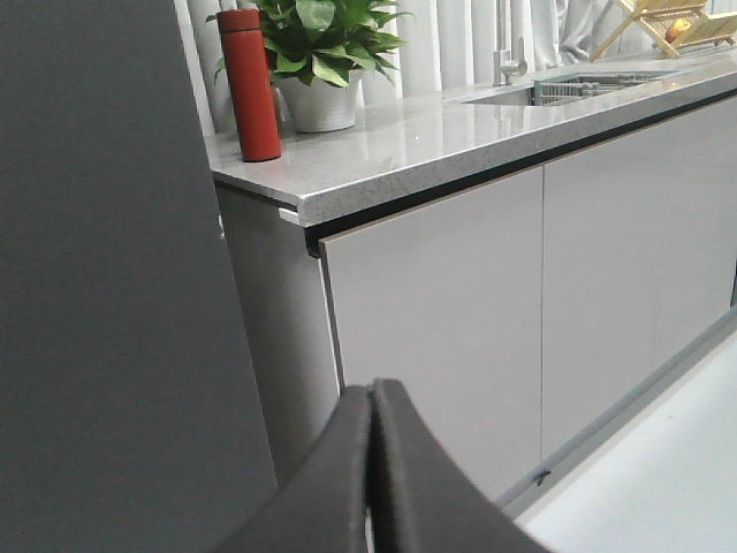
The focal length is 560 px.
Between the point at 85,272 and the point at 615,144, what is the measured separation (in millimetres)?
943

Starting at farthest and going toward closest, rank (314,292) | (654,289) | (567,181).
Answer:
(654,289), (567,181), (314,292)

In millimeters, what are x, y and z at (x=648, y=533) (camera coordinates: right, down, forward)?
(578, 565, 1191)

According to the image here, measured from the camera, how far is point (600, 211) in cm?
110.8

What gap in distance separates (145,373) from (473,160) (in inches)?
20.57

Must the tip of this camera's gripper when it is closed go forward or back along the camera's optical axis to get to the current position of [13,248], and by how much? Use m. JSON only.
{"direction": "forward", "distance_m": 0.341}

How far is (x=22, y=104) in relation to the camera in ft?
1.44

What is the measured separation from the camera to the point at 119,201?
0.50m

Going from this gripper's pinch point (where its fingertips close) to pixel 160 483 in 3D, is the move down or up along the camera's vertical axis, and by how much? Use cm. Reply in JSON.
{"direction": "down", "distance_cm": 19.4}

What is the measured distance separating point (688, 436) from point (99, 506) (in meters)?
1.41

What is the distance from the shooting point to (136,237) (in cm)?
51.9

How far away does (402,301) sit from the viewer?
2.798ft

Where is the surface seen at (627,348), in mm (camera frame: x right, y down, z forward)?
(606, 201, 1354)

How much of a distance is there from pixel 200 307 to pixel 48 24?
27.7 centimetres

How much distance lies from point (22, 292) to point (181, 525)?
0.30m

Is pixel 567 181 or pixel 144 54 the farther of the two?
pixel 567 181

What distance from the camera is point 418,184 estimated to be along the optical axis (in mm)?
778

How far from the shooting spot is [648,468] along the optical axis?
4.467ft

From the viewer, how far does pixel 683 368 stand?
164.7 cm

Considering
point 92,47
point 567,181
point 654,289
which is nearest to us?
point 92,47

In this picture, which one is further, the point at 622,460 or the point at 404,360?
the point at 622,460

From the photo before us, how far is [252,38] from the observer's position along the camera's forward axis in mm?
850

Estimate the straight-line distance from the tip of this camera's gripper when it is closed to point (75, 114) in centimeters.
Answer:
45.1

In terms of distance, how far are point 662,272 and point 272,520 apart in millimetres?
1472

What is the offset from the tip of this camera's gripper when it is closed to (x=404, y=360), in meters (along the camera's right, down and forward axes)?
(0.050, 0.119, 0.771)

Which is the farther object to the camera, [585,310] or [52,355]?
[585,310]

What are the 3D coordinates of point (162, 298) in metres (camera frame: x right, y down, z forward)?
(-0.204, 0.034, 0.549)
